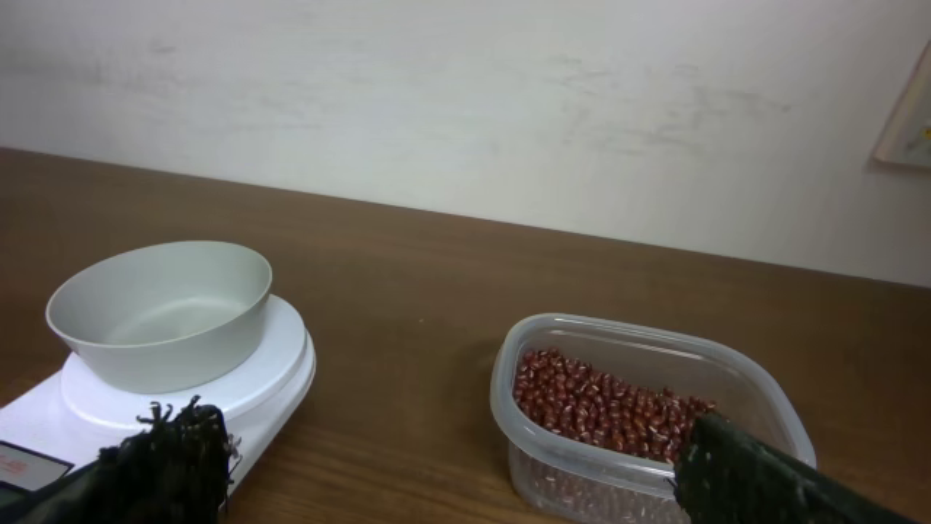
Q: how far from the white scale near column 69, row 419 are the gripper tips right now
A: 293 mm
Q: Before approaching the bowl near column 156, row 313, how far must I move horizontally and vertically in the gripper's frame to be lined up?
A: 218 mm to the left and 101 mm down
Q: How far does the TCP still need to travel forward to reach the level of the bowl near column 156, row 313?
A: 214 mm
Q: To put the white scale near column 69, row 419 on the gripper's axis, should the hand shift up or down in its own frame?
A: down
